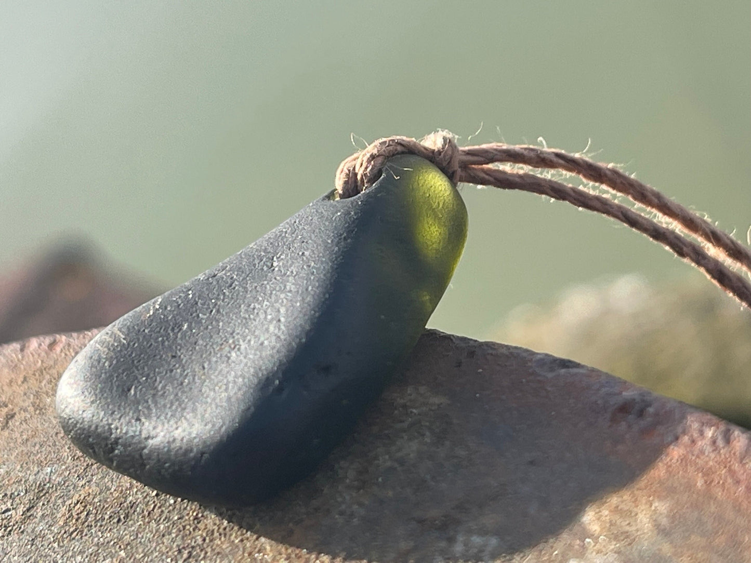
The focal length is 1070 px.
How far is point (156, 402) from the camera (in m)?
0.067
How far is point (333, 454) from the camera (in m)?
0.069
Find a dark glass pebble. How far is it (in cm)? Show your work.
Position in the image: (269, 345)
Endpoints: (101, 461), (462, 206)
Apparent size = √((462 − 101)² + (461 − 206)²) = 442 px
Actual size ≈ 2.8 cm
Depth = focal length × actual size / apparent size = 1070 × 2.8 / 442 = 6.8 cm
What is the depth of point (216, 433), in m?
0.064
